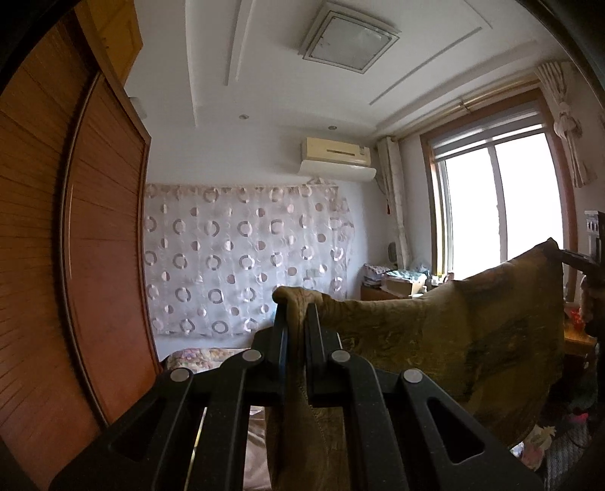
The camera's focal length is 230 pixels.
> Which is farther out, point column 448, row 223 or point column 329, row 82?
Point column 448, row 223, by depth.
> Say which is nearer to the lens: point column 148, row 310 or point column 376, row 213.
Point column 148, row 310 is nearer.
> Now find how far point column 329, row 82 is from point column 145, row 418. (Unit: metres) No need to be exact.
2.0 m or so.
> Between point column 182, row 136 and point column 194, row 378, what's closest to the camera?
Point column 194, row 378 is closer.
> Work out how far point column 148, row 310 is from point column 182, row 136. (Unit: metres) No need to be exact.
About 1.7 m.
